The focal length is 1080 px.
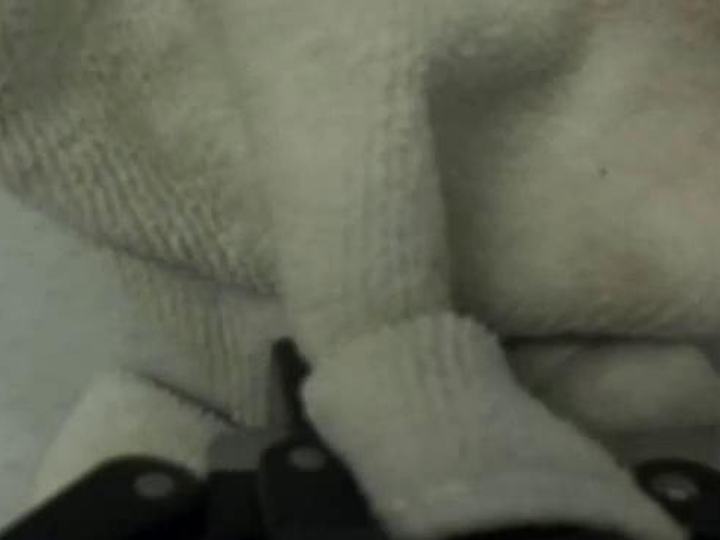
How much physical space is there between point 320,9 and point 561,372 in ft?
0.226

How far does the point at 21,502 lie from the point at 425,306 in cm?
9.7

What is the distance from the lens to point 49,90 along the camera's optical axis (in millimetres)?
158

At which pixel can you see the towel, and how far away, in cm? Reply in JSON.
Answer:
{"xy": [350, 37], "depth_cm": 15.4}

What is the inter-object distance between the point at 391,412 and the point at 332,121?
0.042 metres

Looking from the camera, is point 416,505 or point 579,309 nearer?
point 416,505

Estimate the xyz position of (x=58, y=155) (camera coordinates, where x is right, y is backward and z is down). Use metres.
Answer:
(-0.046, -0.163, -0.018)

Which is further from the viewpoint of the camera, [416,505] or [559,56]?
[559,56]

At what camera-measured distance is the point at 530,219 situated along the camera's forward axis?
17.1cm

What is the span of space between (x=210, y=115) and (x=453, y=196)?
0.125 ft

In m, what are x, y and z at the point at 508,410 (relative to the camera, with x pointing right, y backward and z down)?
(0.017, -0.137, 0.017)

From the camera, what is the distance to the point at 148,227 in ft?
0.555

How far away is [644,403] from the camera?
18.1cm

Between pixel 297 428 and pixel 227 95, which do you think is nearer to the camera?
pixel 297 428

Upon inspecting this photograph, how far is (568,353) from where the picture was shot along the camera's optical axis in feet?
0.593

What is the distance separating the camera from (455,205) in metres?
0.168

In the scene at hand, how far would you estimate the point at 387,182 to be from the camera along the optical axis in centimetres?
15.3

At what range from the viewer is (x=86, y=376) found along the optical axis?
0.627ft
